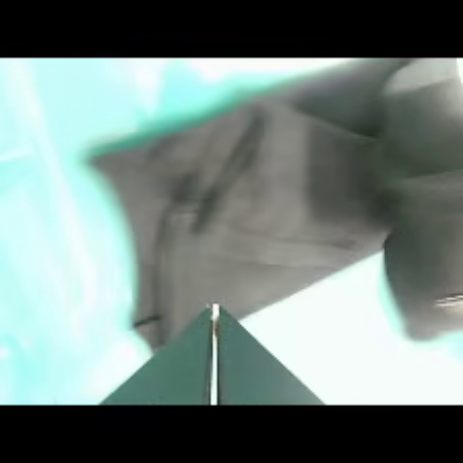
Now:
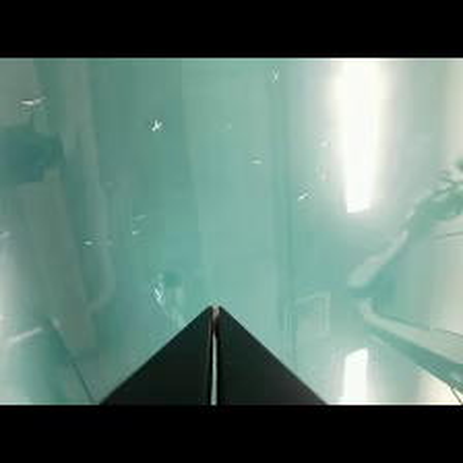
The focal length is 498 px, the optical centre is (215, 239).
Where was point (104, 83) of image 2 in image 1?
out of view
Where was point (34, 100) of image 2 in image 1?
out of view
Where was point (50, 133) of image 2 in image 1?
out of view
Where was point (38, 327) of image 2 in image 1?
out of view
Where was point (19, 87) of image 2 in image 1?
out of view
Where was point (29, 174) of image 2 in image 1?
out of view
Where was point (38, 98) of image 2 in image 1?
out of view
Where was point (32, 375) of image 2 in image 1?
out of view
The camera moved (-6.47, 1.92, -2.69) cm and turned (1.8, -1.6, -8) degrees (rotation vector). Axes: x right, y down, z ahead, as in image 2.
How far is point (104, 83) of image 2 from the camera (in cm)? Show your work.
Match in image 1: out of view, so can't triangulate
Depth ≈ 30.8 cm
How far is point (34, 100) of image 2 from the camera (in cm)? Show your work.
Match in image 1: out of view, so can't triangulate
Depth ≈ 29.4 cm
